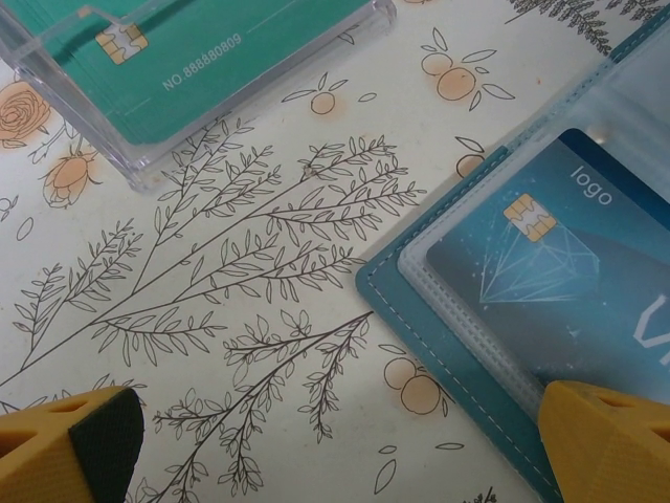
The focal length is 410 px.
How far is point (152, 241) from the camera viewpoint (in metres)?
0.131

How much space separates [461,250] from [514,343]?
26 mm

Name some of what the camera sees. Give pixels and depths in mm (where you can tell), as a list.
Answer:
- clear box [250,92]
- teal card [210,63]: 123 mm

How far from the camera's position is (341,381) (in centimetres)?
11.2

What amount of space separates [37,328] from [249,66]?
0.346 feet

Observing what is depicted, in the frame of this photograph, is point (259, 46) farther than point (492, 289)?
Yes

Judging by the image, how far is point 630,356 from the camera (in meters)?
0.094

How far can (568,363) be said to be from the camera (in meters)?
0.098

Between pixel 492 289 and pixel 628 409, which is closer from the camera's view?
pixel 628 409

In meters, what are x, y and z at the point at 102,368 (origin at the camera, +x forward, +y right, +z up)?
(0.121, -0.068, -0.035)

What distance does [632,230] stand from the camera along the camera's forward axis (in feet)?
0.329

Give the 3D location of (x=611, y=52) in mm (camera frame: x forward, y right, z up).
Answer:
(127, 87, 62)

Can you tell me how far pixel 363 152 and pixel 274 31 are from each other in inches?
1.80

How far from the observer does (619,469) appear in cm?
6.9

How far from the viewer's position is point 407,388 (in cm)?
10.9

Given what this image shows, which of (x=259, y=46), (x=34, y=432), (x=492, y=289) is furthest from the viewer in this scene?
(x=259, y=46)

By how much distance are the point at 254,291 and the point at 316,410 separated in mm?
38

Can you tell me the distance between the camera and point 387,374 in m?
0.111
